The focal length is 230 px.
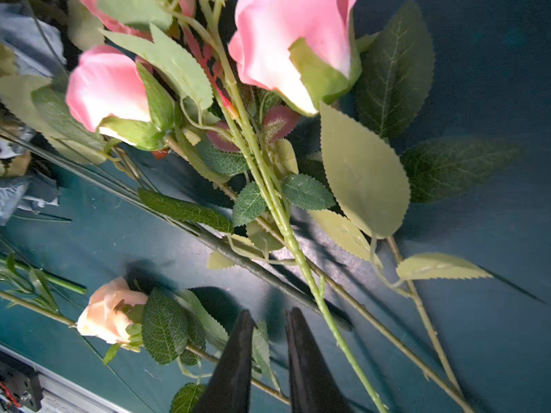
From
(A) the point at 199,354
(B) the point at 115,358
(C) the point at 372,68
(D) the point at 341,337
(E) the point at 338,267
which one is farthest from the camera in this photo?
(B) the point at 115,358

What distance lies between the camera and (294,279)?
0.175m

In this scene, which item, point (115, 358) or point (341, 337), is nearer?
point (341, 337)

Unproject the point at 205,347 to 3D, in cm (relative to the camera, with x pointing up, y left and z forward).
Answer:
(-11.3, 6.1, 20.2)

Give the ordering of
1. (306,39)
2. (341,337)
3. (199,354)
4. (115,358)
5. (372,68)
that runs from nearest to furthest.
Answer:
(306,39) < (372,68) < (341,337) < (199,354) < (115,358)

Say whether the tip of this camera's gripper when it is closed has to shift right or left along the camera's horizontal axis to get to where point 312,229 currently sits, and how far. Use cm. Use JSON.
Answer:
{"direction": "right", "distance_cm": 2.5}

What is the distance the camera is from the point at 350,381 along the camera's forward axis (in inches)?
7.34

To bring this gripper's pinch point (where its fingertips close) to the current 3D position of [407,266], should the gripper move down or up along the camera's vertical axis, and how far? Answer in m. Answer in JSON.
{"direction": "up", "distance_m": 0.018}

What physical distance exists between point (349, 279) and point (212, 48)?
0.510 ft

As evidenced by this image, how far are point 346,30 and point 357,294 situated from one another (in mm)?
147

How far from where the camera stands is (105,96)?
12.3cm

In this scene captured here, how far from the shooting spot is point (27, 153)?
182 mm

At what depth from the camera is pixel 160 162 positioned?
179 mm

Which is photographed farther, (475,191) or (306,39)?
(475,191)

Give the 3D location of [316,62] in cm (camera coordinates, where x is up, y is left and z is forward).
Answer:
(5.8, -1.7, 9.8)

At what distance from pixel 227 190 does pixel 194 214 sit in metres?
0.025

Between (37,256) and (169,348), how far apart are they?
0.693ft

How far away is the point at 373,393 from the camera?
161 mm

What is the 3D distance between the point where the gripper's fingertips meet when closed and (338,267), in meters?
0.081

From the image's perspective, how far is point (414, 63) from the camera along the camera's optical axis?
11.2 centimetres

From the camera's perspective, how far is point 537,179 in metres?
0.125

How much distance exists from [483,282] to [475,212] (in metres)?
0.041

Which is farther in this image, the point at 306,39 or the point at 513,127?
the point at 513,127

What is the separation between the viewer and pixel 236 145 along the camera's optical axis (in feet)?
0.429

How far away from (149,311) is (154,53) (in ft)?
0.576

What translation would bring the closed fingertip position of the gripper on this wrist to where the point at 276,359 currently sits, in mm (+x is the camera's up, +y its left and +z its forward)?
(-74, 0, 105)

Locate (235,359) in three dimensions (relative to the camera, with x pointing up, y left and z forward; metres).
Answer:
(-0.047, 0.013, 0.077)
